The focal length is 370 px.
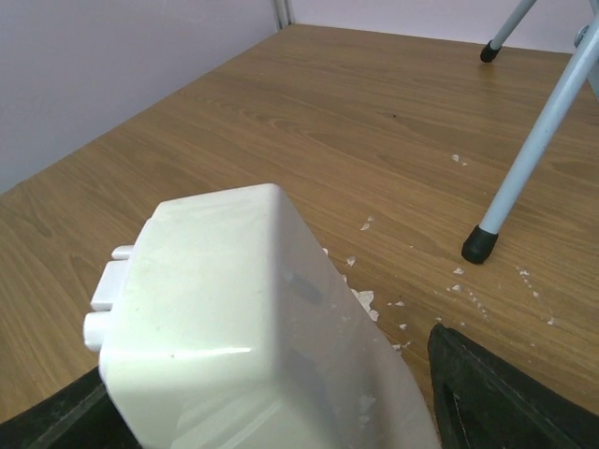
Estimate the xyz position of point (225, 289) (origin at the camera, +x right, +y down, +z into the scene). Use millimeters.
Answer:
(-11, 9, 53)

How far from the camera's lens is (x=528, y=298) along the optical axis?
0.248 m

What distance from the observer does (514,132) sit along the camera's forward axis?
372 millimetres

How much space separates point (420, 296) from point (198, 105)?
0.435 meters

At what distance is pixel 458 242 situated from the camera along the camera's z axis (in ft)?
0.954

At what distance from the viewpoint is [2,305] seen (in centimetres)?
33.6

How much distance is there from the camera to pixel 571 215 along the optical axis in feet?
0.947

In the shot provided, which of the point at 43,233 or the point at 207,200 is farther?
the point at 43,233

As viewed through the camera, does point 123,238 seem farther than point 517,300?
Yes

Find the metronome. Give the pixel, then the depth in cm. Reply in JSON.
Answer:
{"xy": [234, 318], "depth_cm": 5.0}

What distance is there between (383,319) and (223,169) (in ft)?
0.832

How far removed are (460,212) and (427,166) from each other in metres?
0.067

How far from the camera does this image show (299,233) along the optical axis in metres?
0.073

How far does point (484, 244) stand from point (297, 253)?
0.768ft

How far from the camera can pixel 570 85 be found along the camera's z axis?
22.0cm

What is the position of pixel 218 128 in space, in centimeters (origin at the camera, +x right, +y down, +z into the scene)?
(-11.0, -12.9, 48.6)

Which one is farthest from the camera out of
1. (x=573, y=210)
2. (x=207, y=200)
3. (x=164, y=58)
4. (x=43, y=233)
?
(x=164, y=58)

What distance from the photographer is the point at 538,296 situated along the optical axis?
0.248m
